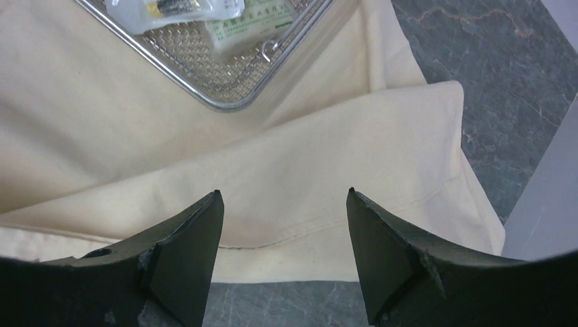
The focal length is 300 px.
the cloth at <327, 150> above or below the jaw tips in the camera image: Above.
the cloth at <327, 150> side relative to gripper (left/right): Right.
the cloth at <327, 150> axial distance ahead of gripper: 11.4 cm.
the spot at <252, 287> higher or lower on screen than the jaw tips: Lower.
